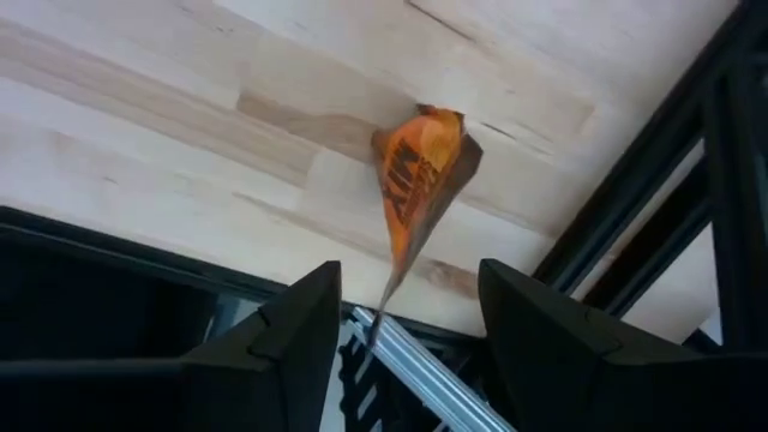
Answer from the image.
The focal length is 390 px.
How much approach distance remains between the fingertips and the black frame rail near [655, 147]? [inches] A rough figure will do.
5 in
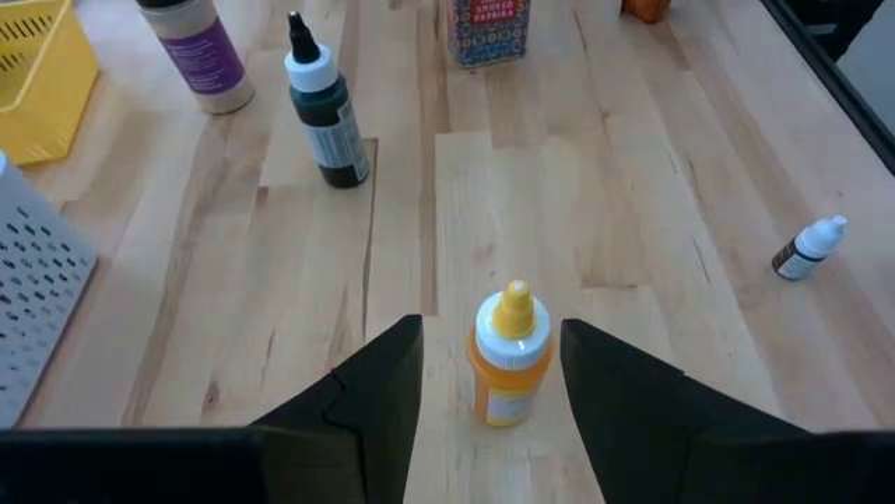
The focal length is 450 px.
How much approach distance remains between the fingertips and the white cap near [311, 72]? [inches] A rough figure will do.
7 in
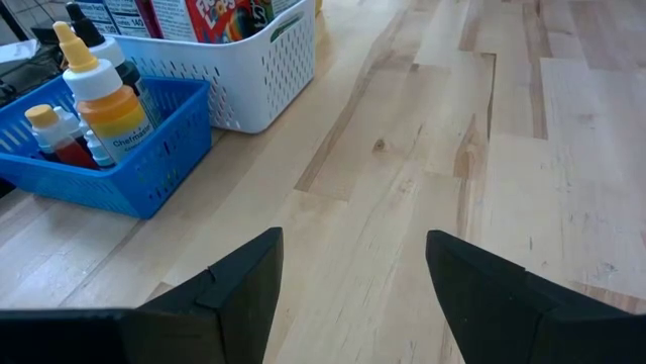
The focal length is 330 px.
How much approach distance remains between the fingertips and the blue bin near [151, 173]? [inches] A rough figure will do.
4 in
